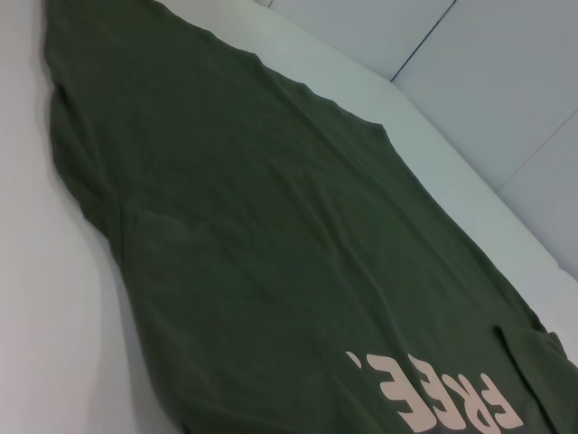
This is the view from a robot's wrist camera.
Operator: What depth does the camera see the shirt located at (272, 227) at?
[a] 409 mm [b] 188 mm
Robot: a
Operator: Compute the depth of point (374, 127) in camera coordinates.
[a] 6821 mm [b] 1668 mm [c] 825 mm [d] 3373 mm
Robot: c
Operator: As seen in the photo, which lies farther from the camera: point (557, 327) or point (69, 242)?
[a] point (557, 327) [b] point (69, 242)
Robot: a
Operator: What's the camera depth reading for point (99, 318)?
[a] 441 mm [b] 250 mm [c] 142 mm
Robot: b
Operator: Give me the depth of point (454, 416).
[a] 219 mm [b] 369 mm [c] 621 mm
Robot: b
Operator: If I'm looking through this camera, how far away is point (548, 115)?
[a] 239 mm [b] 492 mm [c] 1012 mm
Robot: c
Operator: How far are point (99, 318) and the shirt located at (272, 227) from each other?
[a] 180 mm [b] 94 mm
Robot: a
